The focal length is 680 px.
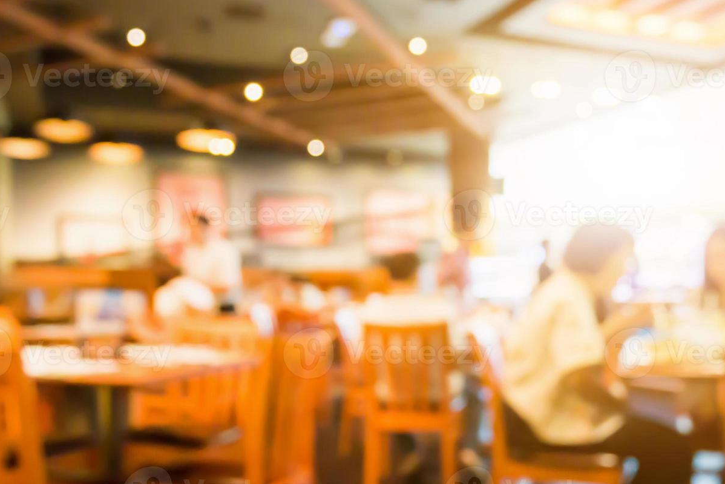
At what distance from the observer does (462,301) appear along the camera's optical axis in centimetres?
536

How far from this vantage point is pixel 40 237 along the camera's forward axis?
9.72 meters

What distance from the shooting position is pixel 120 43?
6844 mm

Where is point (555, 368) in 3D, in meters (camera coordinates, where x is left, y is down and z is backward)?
(-0.70, 0.45, -2.48)

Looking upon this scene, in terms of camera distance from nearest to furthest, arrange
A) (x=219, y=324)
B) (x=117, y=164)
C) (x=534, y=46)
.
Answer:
1. (x=219, y=324)
2. (x=534, y=46)
3. (x=117, y=164)

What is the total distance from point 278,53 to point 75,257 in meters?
4.81

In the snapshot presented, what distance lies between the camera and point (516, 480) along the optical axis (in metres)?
2.52

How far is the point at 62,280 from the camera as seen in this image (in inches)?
281

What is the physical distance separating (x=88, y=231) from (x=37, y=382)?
310 inches

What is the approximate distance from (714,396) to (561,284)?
0.83 m

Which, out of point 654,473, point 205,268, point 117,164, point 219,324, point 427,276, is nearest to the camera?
point 654,473

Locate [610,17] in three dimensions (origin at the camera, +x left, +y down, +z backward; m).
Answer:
(-2.20, -1.99, -6.08)

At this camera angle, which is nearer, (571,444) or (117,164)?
(571,444)

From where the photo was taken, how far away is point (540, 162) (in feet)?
29.8

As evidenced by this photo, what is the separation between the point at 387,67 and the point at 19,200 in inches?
228

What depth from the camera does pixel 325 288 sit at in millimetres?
9548

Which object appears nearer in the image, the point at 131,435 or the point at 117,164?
the point at 131,435

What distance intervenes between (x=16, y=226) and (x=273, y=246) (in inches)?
172

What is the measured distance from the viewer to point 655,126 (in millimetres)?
7603

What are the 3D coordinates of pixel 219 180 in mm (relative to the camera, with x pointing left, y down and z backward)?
(2426, -1040, -11564)

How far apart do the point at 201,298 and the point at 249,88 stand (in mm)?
4042

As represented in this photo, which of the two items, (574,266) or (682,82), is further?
(682,82)

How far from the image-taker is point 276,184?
12213 millimetres
